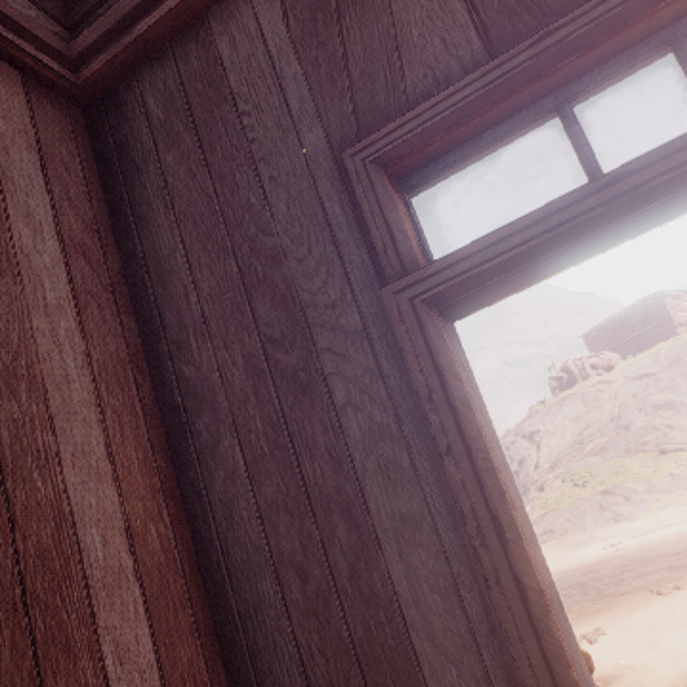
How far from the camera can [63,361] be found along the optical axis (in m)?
2.07

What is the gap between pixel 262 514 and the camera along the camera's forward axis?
6.85ft

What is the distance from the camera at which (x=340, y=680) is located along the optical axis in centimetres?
186

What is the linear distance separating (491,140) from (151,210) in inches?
53.5

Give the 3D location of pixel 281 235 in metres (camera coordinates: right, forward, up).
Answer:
(-0.22, 2.25, 0.37)

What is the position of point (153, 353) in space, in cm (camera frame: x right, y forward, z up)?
(-74, 243, -5)

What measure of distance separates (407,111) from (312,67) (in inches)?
17.5

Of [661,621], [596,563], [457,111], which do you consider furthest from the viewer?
[596,563]

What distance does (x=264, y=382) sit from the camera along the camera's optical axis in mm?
2177

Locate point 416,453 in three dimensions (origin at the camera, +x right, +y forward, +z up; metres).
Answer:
(0.23, 1.88, -0.35)

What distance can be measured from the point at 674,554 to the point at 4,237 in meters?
16.8

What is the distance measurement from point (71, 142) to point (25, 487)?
1.57 metres

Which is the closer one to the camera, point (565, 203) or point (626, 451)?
point (565, 203)

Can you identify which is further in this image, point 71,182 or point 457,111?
point 71,182

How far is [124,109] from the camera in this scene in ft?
8.91

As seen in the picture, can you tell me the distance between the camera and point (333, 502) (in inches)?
77.9

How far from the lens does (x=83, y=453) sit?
77.3 inches

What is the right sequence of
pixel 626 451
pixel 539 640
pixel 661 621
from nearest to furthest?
1. pixel 539 640
2. pixel 661 621
3. pixel 626 451

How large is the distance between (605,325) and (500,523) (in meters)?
56.8

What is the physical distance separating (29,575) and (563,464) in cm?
3316

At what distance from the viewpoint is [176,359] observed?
2.37 meters

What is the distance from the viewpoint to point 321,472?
2.02m

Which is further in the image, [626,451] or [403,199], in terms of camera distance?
[626,451]
